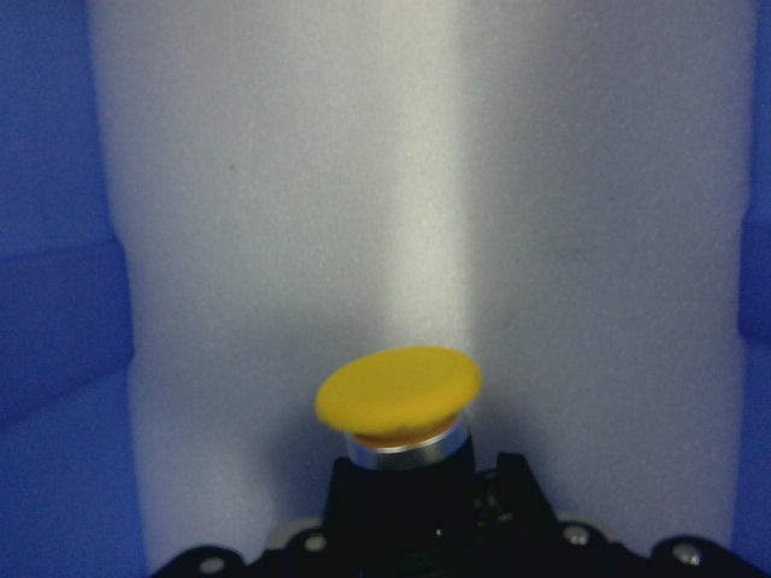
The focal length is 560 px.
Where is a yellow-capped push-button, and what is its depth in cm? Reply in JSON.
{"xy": [398, 396], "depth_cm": 13.4}
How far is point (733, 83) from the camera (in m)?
0.149
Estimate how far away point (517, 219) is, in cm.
15.4
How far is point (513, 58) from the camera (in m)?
0.149
